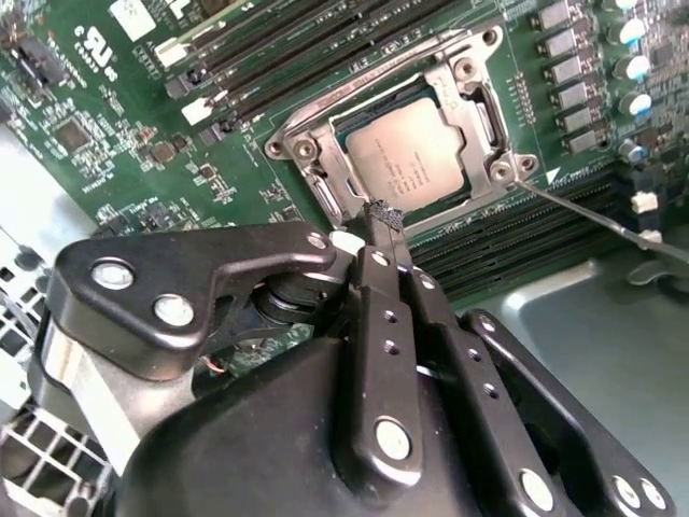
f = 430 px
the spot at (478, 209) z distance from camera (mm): 198
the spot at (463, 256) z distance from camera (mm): 208
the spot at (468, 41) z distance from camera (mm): 158
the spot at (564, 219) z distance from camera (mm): 198
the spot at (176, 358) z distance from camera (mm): 67
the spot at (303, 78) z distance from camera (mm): 164
